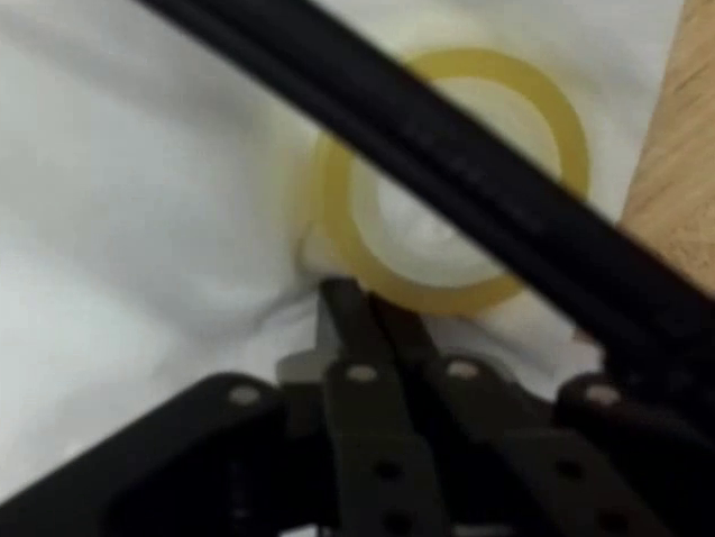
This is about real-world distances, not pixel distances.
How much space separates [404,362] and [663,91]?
2.95 inches

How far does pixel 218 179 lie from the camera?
156 millimetres

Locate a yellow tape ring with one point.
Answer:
(442, 298)

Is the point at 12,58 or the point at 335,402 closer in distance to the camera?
the point at 335,402

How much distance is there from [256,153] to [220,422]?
0.204ft

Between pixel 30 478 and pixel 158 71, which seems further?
pixel 30 478

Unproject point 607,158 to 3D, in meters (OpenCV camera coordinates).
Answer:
(0.048, -0.021, 0.170)

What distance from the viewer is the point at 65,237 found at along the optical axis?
0.506ft

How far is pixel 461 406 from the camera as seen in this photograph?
0.123 meters

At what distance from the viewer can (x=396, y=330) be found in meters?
0.148

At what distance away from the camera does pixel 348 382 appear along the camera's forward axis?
0.126 metres

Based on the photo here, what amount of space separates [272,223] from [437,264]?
0.108ft

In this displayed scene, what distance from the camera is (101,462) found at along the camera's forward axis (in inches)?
3.93

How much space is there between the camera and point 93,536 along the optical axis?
8.8 cm

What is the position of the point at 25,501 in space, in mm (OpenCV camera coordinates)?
(-38, 27, 91)

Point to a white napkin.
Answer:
(5, 179)

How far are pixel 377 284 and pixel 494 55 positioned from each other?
4.7cm

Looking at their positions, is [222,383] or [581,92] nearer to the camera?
[222,383]

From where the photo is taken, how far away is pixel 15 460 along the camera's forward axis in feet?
0.558
